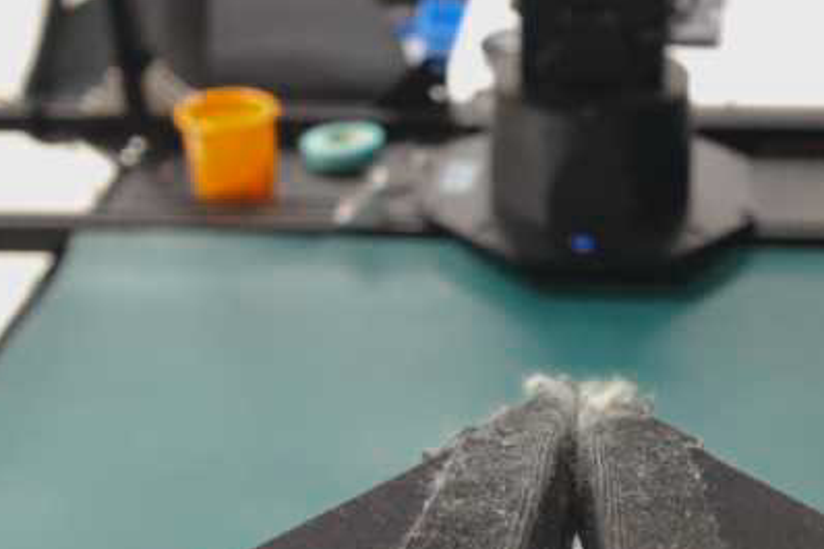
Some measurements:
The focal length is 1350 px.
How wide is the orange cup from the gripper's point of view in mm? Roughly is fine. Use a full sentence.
The physical width of the orange cup comes out to 58 mm.
